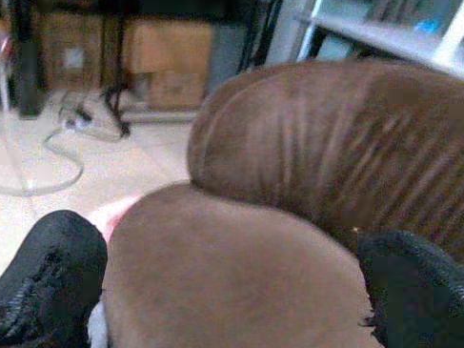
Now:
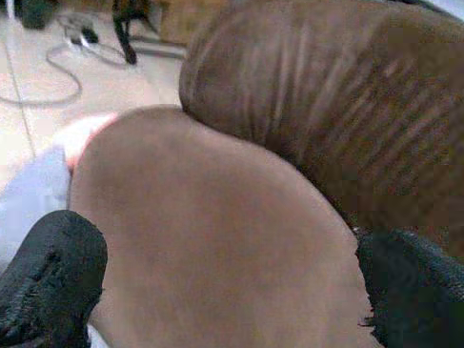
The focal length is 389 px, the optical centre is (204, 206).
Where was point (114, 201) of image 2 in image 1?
[151, 296]
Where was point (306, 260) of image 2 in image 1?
[348, 326]
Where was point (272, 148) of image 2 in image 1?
[287, 210]
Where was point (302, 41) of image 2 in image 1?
[300, 109]
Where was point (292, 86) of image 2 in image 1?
[297, 151]
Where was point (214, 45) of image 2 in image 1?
[218, 123]
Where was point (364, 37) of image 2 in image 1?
[358, 98]
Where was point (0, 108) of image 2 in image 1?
[6, 200]
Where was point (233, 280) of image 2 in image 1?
out of view
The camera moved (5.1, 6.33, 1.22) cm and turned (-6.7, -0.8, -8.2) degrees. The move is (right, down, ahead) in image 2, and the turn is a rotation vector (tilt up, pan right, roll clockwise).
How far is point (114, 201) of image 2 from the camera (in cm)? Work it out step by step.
Same point in image 1: (151, 296)
Lens distortion: small
With the camera's turn undone = (151, 296) rotated by (6.7, 0.8, 8.2) degrees = (149, 241)
Shift in y = 241 - 201 = 40 px
Pixels from centre = 241 - 206 = 35 px
Depth = (focal length · move down - pixels from centre · move ahead) / shift = (389 · 6.33 - 35 · 1.22) / 40 = (2462.37 - 42.7) / 40 = 2419.67 / 40 = 60.5 cm
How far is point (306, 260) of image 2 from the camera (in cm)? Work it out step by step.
Same point in image 1: (348, 326)
Lens distortion: small
With the camera's turn undone = (348, 326) rotated by (6.7, 0.8, 8.2) degrees = (335, 297)
Shift in y = 297 - 260 = 37 px
Pixels from centre = 297 - 206 = 91 px
Depth = (focal length · move down - pixels from centre · move ahead) / shift = (389 · 6.33 - 91 · 1.22) / 37 = (2462.37 - 111.02) / 37 = 2351.35 / 37 = 63.5 cm
